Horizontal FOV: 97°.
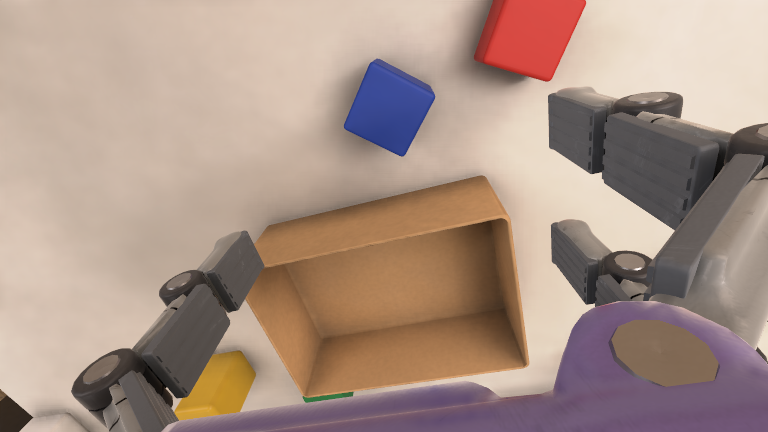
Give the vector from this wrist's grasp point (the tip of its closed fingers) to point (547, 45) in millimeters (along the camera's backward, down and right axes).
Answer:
(-76, -113, 102)

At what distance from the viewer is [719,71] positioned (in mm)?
259

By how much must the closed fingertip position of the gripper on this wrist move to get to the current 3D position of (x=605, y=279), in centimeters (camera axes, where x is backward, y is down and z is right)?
(3.5, 2.0, 6.8)

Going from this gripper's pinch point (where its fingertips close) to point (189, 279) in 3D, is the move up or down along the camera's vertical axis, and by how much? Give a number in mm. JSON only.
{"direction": "down", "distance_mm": 21}

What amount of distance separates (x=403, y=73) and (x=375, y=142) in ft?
0.186

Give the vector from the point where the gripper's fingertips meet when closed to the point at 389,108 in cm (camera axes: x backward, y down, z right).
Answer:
(-9.0, -7.6, -0.1)

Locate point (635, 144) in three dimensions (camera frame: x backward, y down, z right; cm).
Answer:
(-8.0, -1.7, 5.9)

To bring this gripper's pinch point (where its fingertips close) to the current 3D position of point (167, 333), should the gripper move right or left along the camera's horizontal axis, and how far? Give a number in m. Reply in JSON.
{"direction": "left", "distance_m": 0.068}

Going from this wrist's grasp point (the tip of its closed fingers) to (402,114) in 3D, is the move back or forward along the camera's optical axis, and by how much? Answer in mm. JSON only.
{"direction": "forward", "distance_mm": 91}

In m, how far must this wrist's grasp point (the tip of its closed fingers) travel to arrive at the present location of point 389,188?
0.174

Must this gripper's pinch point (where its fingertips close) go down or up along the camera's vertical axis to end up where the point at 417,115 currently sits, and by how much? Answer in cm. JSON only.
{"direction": "up", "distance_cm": 7.1}

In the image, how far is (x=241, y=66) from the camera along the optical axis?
277 millimetres

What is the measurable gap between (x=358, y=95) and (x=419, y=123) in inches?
1.83

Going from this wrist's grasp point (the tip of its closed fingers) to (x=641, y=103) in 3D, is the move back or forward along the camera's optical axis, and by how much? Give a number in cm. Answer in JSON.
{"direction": "back", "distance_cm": 5.9}

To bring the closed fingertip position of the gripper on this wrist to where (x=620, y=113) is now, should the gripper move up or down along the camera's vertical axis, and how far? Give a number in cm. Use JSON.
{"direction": "up", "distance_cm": 2.8}

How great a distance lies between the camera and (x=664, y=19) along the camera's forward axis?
246mm

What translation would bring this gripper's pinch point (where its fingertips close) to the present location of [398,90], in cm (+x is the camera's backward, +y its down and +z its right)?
(-8.4, -8.6, 0.5)

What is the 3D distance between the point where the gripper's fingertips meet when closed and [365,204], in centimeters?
17.4

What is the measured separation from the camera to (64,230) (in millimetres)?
361

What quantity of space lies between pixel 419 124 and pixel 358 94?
0.047 meters
